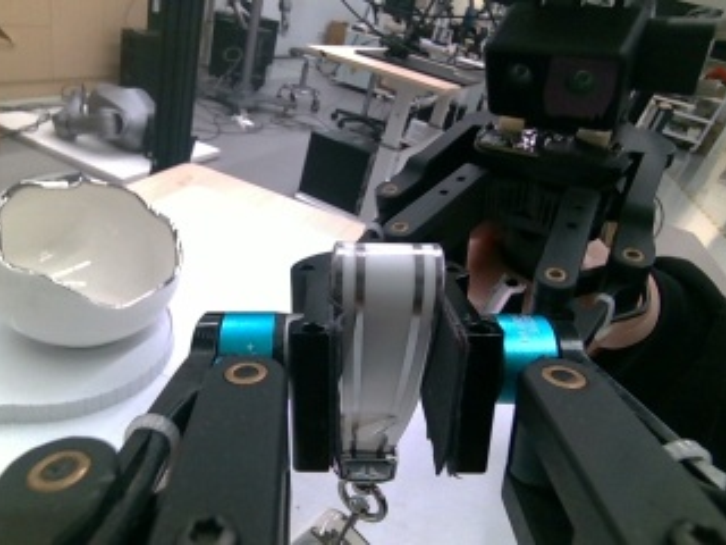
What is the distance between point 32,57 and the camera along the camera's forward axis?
2.63m

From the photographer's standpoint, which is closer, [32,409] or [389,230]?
[389,230]

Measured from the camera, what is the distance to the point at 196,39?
1.31 m

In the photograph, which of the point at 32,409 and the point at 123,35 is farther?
the point at 123,35

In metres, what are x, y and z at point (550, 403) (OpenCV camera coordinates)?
(0.023, 0.016, 0.064)

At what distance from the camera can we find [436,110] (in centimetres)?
293.8

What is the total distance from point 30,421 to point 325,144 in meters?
2.07

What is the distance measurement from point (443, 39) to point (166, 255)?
95.12 inches

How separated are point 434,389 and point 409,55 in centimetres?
239.4

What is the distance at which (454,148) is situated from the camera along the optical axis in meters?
0.20

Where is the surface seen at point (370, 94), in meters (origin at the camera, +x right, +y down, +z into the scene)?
(0.062, -1.532, 4.248)

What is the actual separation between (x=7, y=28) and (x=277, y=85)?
7.127ft

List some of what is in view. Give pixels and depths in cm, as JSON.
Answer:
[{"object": "white eggshell-shaped bowl", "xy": [78, 273], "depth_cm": 37.0}]

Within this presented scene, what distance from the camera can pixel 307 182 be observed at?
235.7cm

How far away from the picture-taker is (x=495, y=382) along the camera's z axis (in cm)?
7.9

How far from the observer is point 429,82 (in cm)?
195.9

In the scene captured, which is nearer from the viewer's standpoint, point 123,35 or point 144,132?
point 144,132

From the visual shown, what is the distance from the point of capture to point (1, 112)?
2.35 m
